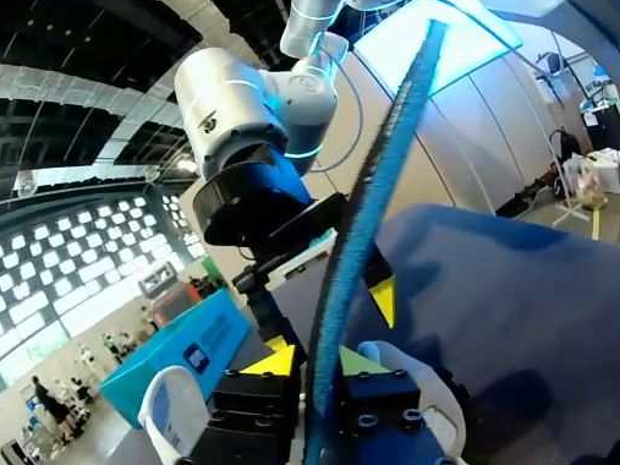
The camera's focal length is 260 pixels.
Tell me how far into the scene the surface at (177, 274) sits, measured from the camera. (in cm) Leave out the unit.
340.2
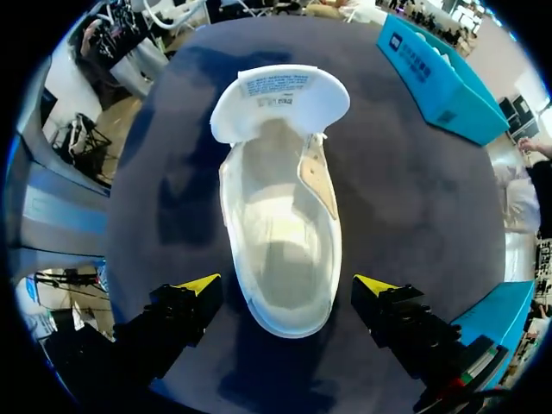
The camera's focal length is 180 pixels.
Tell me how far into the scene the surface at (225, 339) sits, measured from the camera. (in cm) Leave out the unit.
18.6
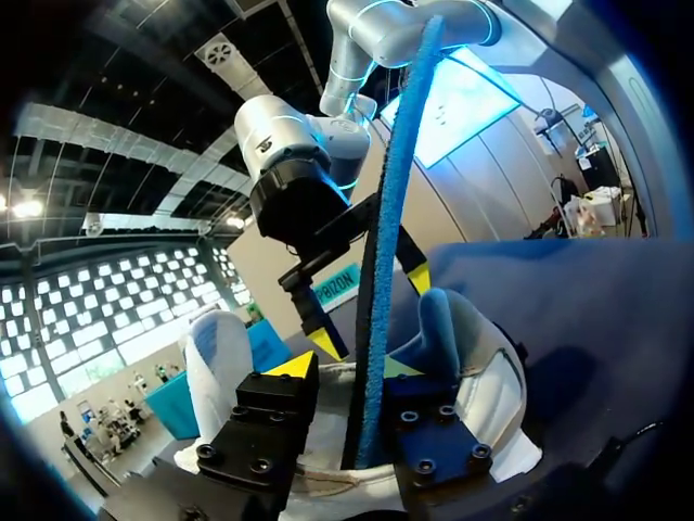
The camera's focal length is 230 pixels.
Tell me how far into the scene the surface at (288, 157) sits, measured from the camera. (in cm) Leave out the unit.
22.3
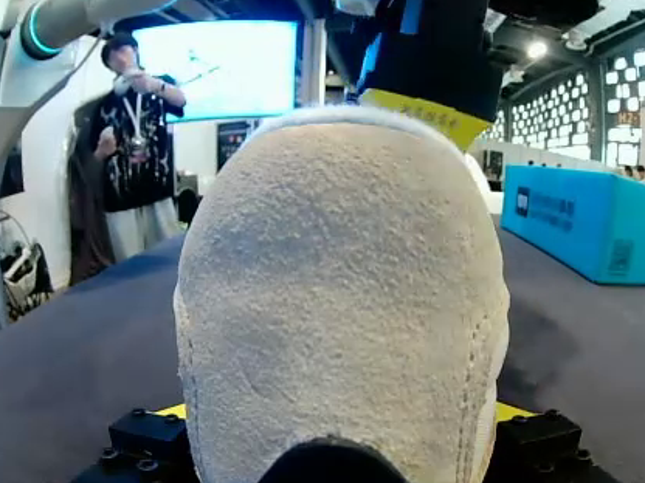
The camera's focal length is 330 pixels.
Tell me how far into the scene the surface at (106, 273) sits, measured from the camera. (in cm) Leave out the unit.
36.0
